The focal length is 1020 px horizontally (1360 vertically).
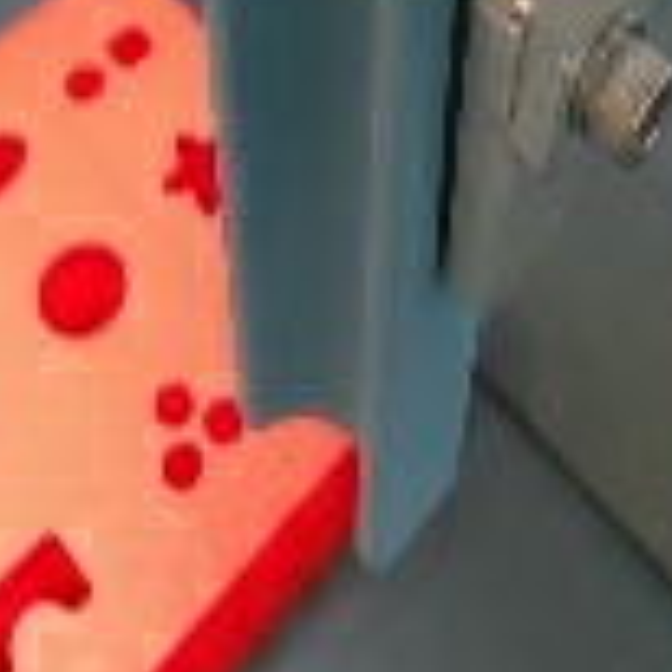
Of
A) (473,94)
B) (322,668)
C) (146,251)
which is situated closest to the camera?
(473,94)

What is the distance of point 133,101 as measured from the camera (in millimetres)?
443

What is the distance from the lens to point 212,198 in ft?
1.43

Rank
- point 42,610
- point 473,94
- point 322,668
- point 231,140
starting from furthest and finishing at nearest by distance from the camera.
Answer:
point 322,668
point 42,610
point 231,140
point 473,94

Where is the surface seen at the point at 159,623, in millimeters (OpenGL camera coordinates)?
(-58, -71, -336)

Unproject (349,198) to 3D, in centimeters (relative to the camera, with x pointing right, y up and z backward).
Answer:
(0.2, 1.5, -15.2)

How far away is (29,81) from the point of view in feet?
1.48

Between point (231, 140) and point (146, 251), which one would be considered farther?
point (146, 251)

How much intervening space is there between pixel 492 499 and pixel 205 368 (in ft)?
0.40

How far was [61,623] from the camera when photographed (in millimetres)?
337

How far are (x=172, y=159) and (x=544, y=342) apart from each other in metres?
0.16

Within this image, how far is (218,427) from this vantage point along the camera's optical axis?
373 millimetres

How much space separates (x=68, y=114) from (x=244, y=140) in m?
0.32

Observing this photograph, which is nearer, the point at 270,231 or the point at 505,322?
the point at 270,231

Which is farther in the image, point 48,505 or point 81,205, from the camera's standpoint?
point 81,205

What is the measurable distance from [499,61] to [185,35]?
1.216 ft

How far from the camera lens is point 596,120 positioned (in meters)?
0.11

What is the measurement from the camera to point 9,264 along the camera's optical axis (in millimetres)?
404

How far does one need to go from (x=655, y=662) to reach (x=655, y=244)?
11.7 cm

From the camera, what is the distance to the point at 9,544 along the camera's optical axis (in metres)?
0.35

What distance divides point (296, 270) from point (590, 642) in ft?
0.85

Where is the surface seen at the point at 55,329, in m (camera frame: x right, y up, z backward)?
(-0.111, 0.002, -0.404)

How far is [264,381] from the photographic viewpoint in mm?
181
